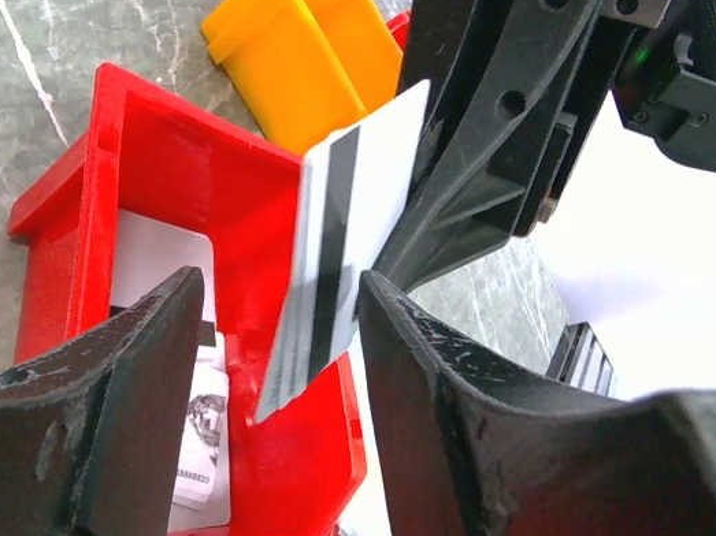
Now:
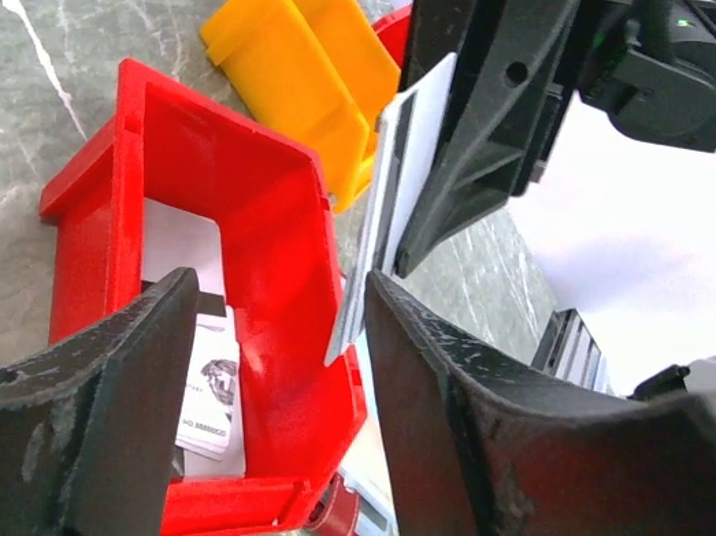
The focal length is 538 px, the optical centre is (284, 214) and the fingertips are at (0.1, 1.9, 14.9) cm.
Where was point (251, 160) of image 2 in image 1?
[247, 175]
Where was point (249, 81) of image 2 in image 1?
[252, 82]
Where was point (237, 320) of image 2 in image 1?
[228, 348]
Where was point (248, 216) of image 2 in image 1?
[244, 233]
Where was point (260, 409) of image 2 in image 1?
[249, 450]
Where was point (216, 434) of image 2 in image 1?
[199, 480]
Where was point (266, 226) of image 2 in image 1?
[263, 245]
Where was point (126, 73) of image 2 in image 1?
[104, 81]
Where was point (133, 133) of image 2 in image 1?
[107, 151]
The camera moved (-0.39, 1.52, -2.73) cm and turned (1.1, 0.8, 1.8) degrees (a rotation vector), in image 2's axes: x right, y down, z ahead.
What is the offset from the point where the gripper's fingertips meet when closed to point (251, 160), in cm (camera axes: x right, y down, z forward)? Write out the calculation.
Match in image 1: (247, 175)
Lens distortion: small
Without the rotation = (247, 175) rotated by (-1.1, -0.8, -1.8) degrees = (238, 187)
Shift in y = 187 - 160 = 27 px
Pixels from centre = 187 - 214 = -27 px
Depth = (focal length · move down - pixels from centre · move ahead) / shift = (538 · 1.52 - (-27) · (-2.73)) / 27 = (817.76 - 73.71) / 27 = 744.05 / 27 = 27.6 cm
Right of the camera = (x - centre x) · depth / focal length = (251 - 284) · 27.6 / 538 = -1.7 cm
Down from the camera = (y - centre y) · depth / focal length = (160 - 214) · 27.6 / 538 = -2.8 cm
From the fingertips = (right, down, depth) - fingertips = (-1.7, -2.8, 27.6) - (0.1, 1.9, 14.9) = (-1.8, -4.7, 12.7) cm
Between the fingers? no
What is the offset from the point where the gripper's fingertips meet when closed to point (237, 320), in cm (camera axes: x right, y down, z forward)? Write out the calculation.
Match in image 1: (228, 348)
Lens distortion: small
Without the rotation = (228, 348) rotated by (-1.1, -0.8, -1.8) degrees = (225, 361)
Shift in y = 361 - 320 = 41 px
Pixels from centre = 361 - 214 = 147 px
Depth = (focal length · move down - pixels from centre · move ahead) / shift = (538 · 1.52 - 147 · (-2.73)) / 41 = (817.76 - (-401.31)) / 41 = 1219.07 / 41 = 29.7 cm
Right of the camera = (x - centre x) · depth / focal length = (237 - 284) · 29.7 / 538 = -2.6 cm
Down from the camera = (y - centre y) · depth / focal length = (320 - 214) · 29.7 / 538 = 5.9 cm
From the fingertips = (right, down, depth) - fingertips = (-2.6, 5.9, 29.7) - (0.1, 1.9, 14.9) = (-2.7, 4.0, 14.8) cm
Between the fingers? no
